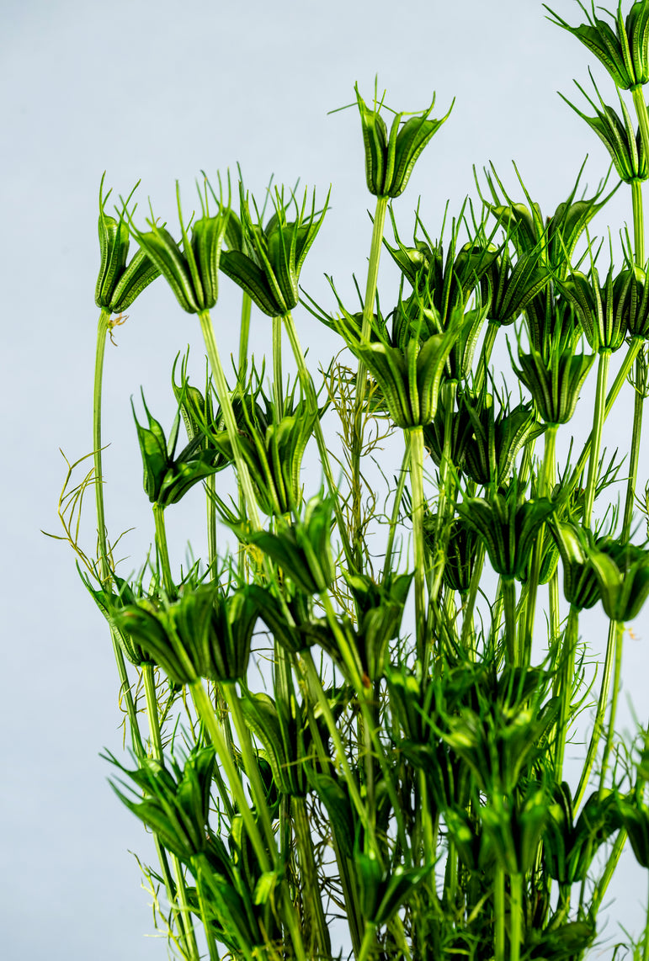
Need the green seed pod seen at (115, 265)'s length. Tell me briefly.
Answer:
3.6 centimeters, roughly.
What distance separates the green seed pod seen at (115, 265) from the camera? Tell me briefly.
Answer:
About 44.3 centimeters.
